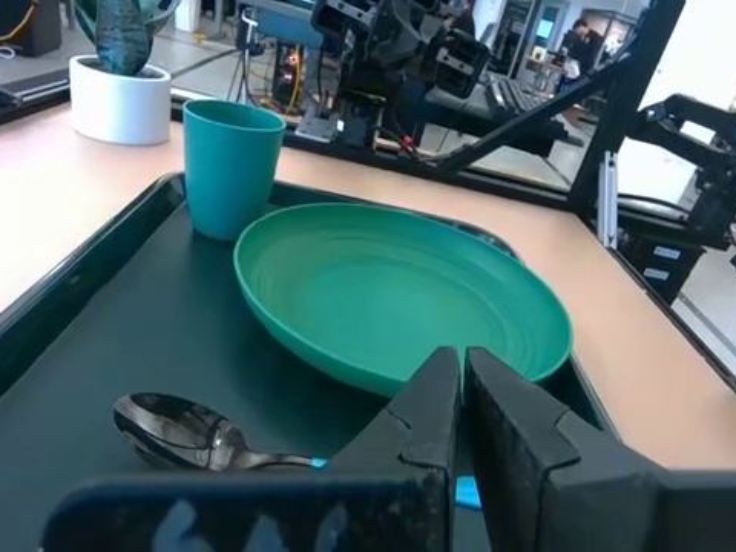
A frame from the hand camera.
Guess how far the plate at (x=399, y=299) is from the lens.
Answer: 15.5 in
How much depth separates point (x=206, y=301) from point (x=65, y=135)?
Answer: 8.2 in
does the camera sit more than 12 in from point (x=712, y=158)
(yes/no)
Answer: yes
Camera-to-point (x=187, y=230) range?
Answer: 17.0 in
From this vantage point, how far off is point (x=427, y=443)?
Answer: 2.5 in
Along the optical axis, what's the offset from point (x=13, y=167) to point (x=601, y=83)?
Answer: 8.7 in
